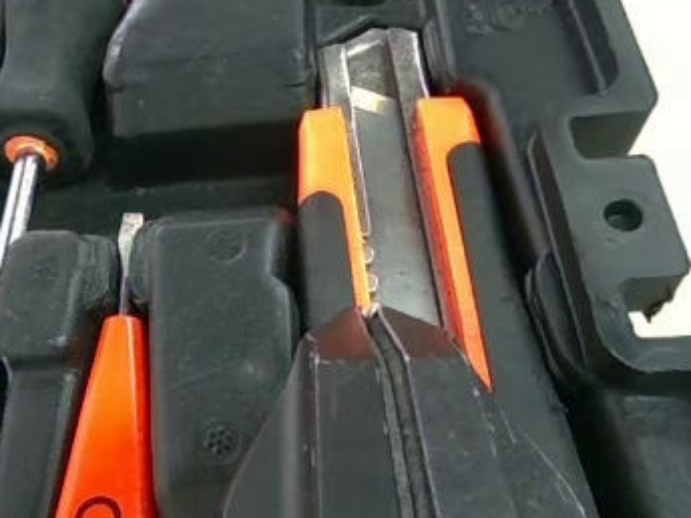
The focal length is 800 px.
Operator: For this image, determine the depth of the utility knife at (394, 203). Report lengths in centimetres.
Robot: About 11.7cm
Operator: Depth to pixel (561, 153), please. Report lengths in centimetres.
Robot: About 11.1cm
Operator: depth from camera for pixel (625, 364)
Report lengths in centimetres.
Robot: About 9.3cm
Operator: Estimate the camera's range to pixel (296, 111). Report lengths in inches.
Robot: About 5.1in
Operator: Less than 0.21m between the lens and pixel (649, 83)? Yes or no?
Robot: Yes
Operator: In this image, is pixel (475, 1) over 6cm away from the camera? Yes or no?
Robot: Yes
